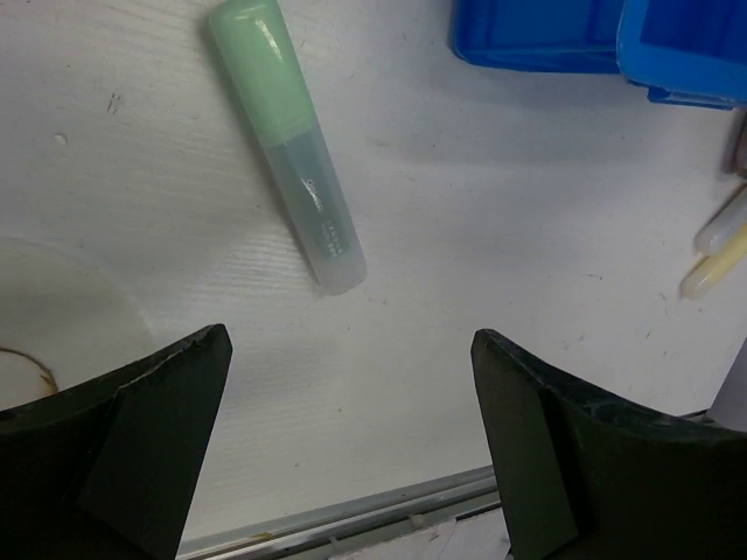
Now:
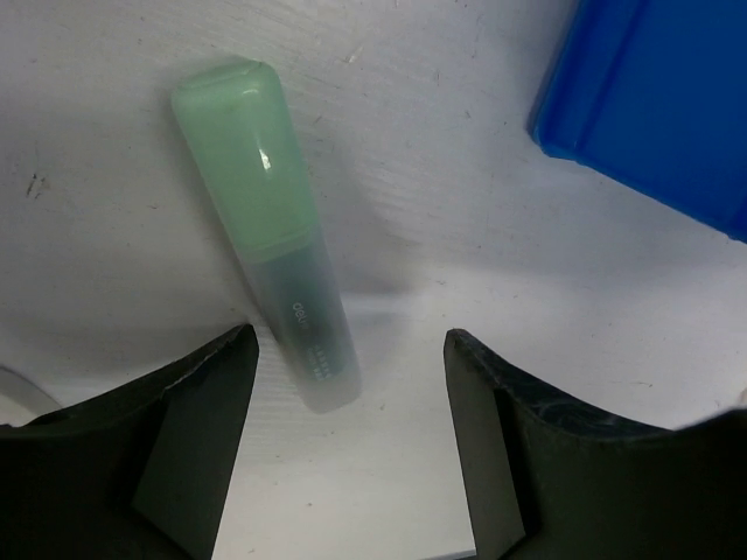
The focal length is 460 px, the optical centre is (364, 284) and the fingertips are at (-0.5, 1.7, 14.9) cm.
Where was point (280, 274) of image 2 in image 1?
[294, 153]
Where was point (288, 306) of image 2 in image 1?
[302, 185]
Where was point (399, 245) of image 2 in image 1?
[374, 145]
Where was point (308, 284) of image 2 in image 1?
[315, 165]
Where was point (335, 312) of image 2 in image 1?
[337, 194]
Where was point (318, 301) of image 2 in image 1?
[324, 182]
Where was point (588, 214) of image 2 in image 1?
[510, 113]
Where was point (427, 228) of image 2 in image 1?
[392, 130]
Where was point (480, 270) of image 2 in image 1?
[438, 165]
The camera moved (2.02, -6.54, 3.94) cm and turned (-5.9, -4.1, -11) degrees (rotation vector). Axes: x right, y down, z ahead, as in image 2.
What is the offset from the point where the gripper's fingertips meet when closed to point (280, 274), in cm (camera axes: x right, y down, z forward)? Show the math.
In image 1: (294, 153)
Lens distortion: small
With the camera's turn undone = (294, 153) rotated by (5.9, 4.1, 11) degrees = (357, 93)
Disparity in y = 93 - 274 = -181 px
Pixels from centre = 93 - 284 = -191 px
Depth = (focal length * move down - pixels from centre * move ahead) / disparity = (460 * (-6.54) - (-191) * 3.94) / (-181) = (-3008.4 - (-752.54)) / (-181) = -2255.86 / (-181) = 12.5 cm
Right of the camera = (x - centre x) * depth / focal length = (280 - 364) * 12.5 / 460 = -2.3 cm
Down from the camera = (y - centre y) * depth / focal length = (274 - 284) * 12.5 / 460 = -0.3 cm
From the fingertips = (right, down, depth) - fingertips = (-2.3, -0.3, 12.5) - (-0.5, 1.7, 14.9) = (-1.8, -2.0, -2.4) cm
Would the fingertips close on that exact spot? no
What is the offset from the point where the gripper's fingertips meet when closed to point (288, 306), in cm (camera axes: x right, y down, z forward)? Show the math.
In image 1: (302, 185)
Lens distortion: small
With the camera's turn undone = (302, 185) rotated by (5.9, 4.1, 11) degrees = (359, 128)
Disparity in y = 128 - 306 = -178 px
Pixels from centre = 128 - 284 = -156 px
Depth = (focal length * move down - pixels from centre * move ahead) / disparity = (460 * (-6.54) - (-156) * 3.94) / (-178) = (-3008.4 - (-614.64)) / (-178) = -2393.76 / (-178) = 13.4 cm
Right of the camera = (x - centre x) * depth / focal length = (288 - 364) * 13.4 / 460 = -2.2 cm
Down from the camera = (y - centre y) * depth / focal length = (306 - 284) * 13.4 / 460 = 0.6 cm
From the fingertips = (right, down, depth) - fingertips = (-2.2, 0.6, 13.4) - (-0.5, 1.7, 14.9) = (-1.7, -1.1, -1.5) cm
Would the fingertips close on that exact spot? maybe
